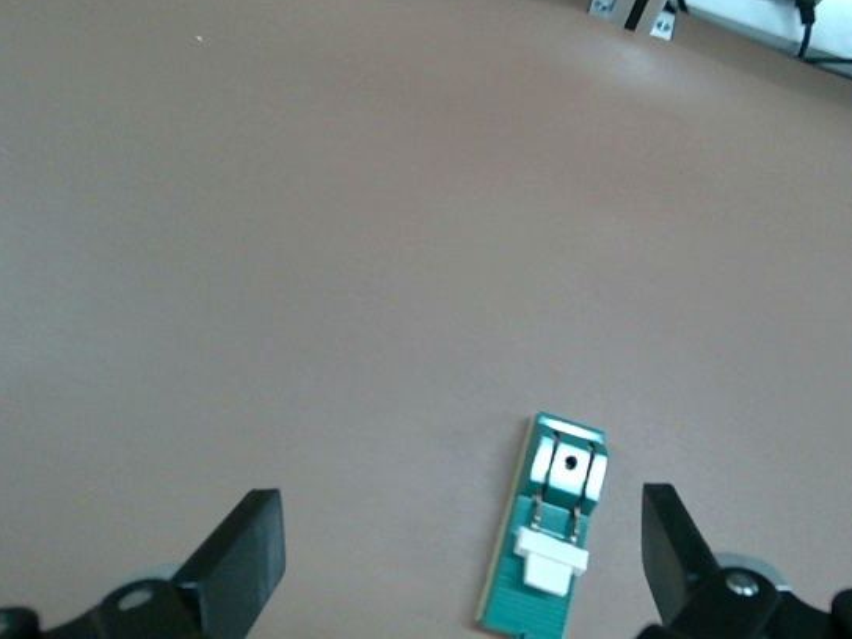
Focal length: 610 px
> How big is the gap between the gripper tips and the switch at column 546, row 523? Reply in plain English.
The fingertips are 19.0 cm from the switch at column 546, row 523.
